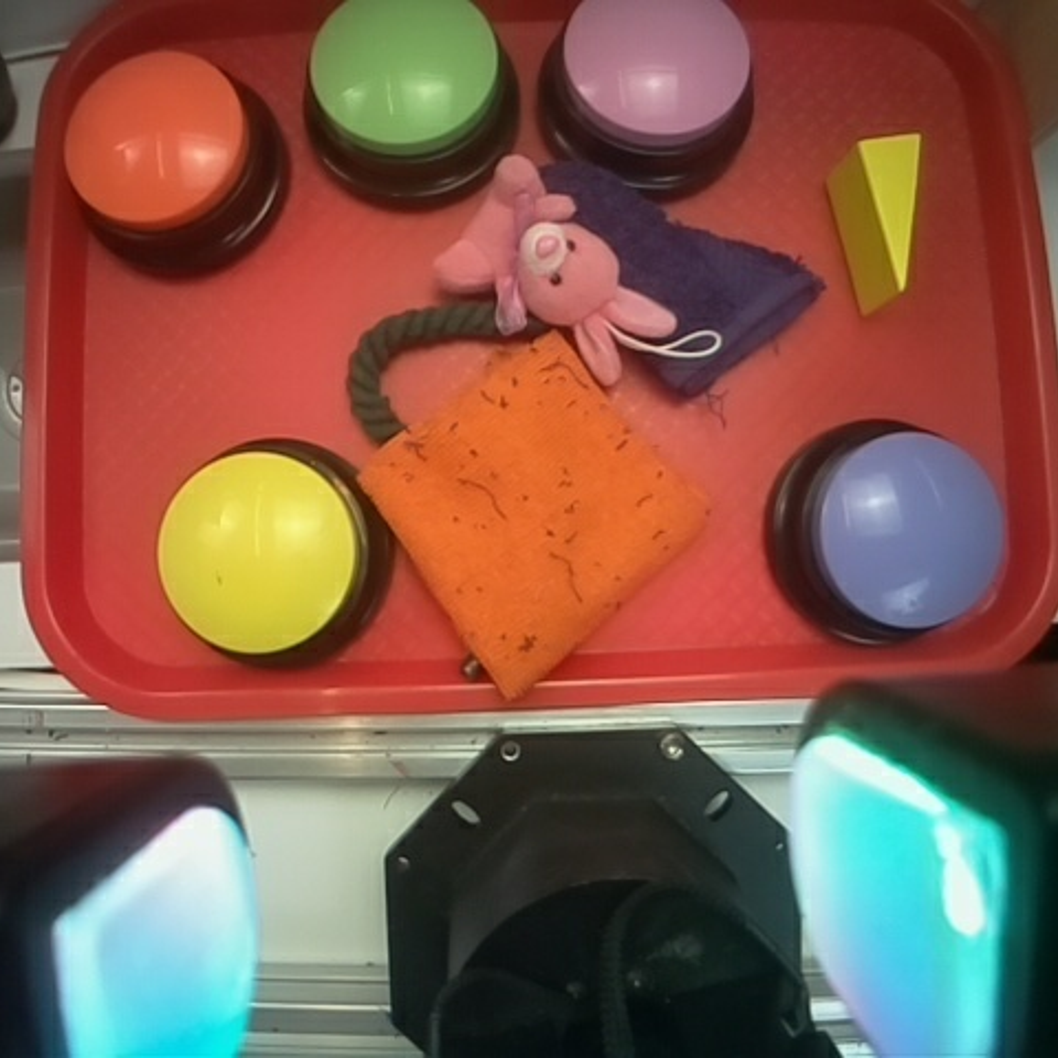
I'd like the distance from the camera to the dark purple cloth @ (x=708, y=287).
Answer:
27.2 cm, roughly.
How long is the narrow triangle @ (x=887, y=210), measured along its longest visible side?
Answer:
Maybe 6.6 cm.
